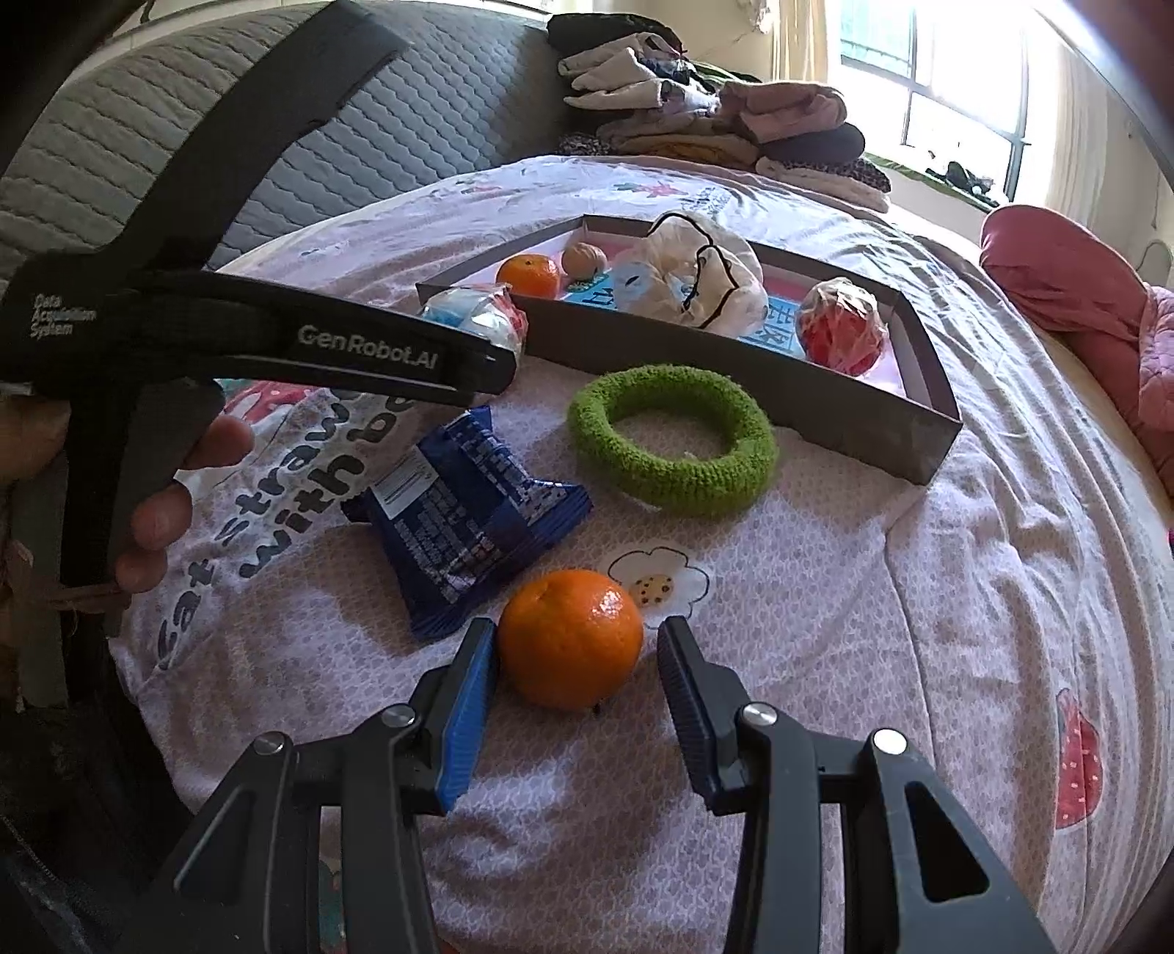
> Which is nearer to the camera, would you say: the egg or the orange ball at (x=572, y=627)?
The orange ball
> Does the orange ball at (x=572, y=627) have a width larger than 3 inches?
No
